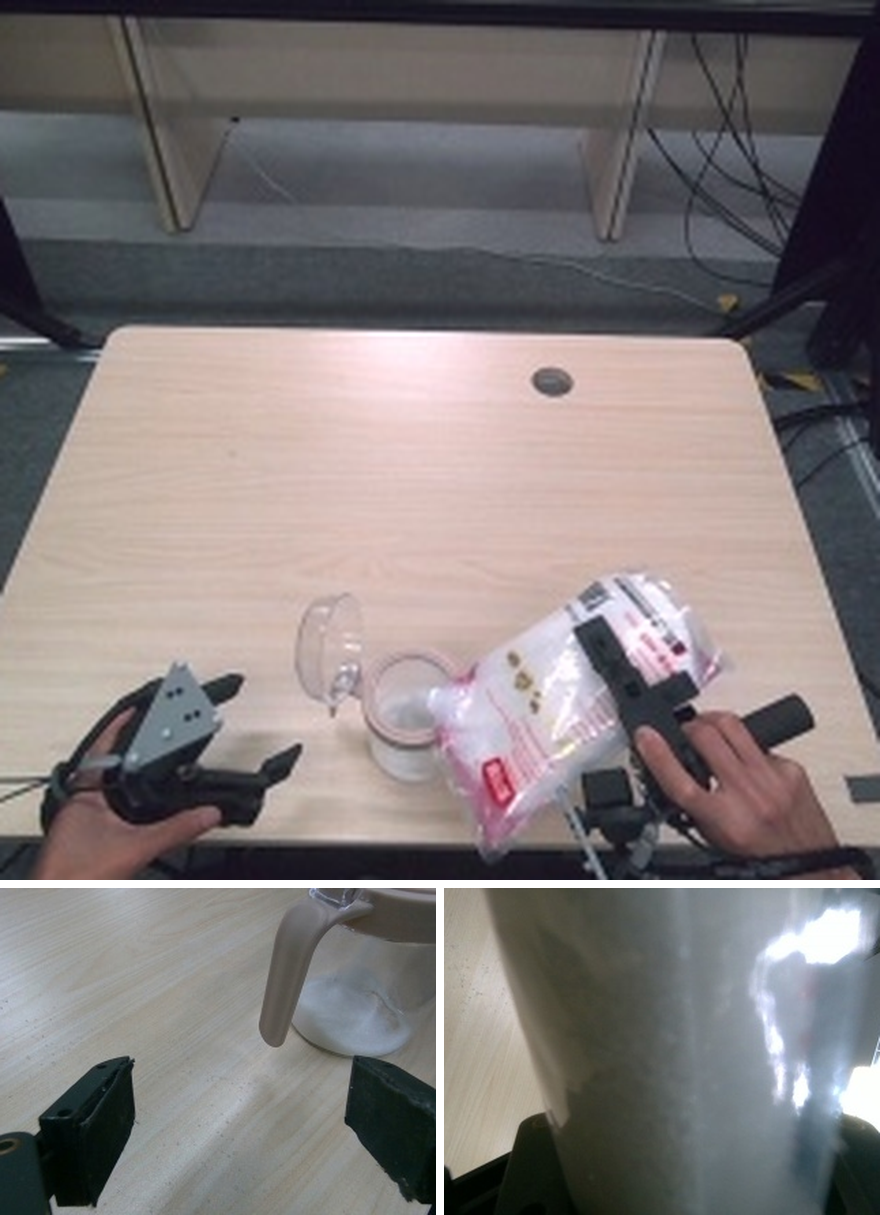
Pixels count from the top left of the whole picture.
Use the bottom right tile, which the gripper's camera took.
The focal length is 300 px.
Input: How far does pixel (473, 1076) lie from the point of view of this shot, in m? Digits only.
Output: 0.243
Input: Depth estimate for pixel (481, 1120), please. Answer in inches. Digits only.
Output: 10.7
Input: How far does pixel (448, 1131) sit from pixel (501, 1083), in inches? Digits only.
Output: 2.8
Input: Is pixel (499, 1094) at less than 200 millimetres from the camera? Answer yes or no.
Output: no
